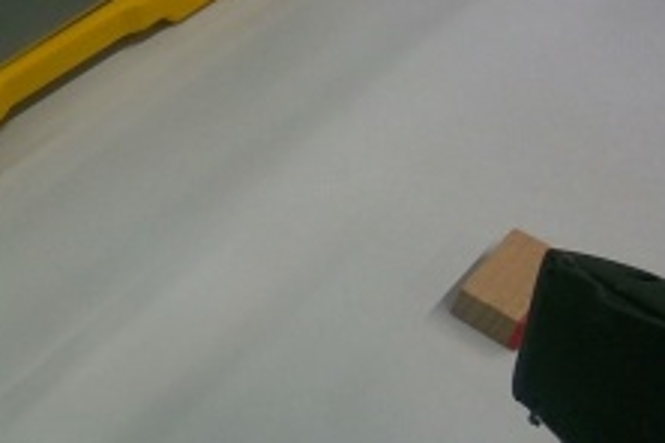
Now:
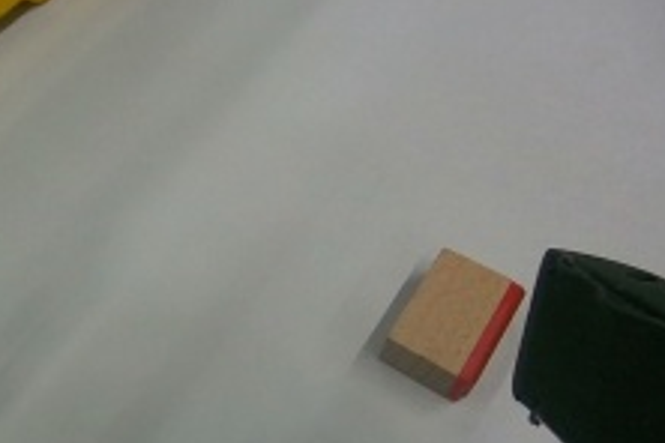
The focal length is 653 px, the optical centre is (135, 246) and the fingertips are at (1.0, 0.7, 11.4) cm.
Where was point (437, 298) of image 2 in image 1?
[505, 265]
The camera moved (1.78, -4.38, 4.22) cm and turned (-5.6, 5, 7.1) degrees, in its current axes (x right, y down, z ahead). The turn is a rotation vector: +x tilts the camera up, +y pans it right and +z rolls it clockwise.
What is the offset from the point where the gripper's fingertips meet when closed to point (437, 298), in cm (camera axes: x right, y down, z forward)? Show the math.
In image 1: (505, 265)
Lens distortion: small
With the camera's turn undone = (505, 265) rotated by (5.6, -5, -7.1) degrees = (431, 161)
Disparity in y = 161 - 298 = -137 px
Pixels from centre = 161 - 246 = -85 px
Depth = (focal length * move down - pixels from centre * move ahead) / disparity = (653 * (-4.38) - (-85) * 4.22) / (-137) = (-2860.14 - (-358.7)) / (-137) = -2501.44 / (-137) = 18.3 cm
Right of the camera = (x - centre x) * depth / focal length = (437 - 135) * 18.3 / 653 = 8.5 cm
Down from the camera = (y - centre y) * depth / focal length = (298 - 246) * 18.3 / 653 = 1.5 cm
From the fingertips = (right, down, depth) - fingertips = (8.5, 1.5, 18.3) - (1.0, 0.7, 11.4) = (7.5, 0.8, 6.9) cm
Would closing now pinch that exact spot? no
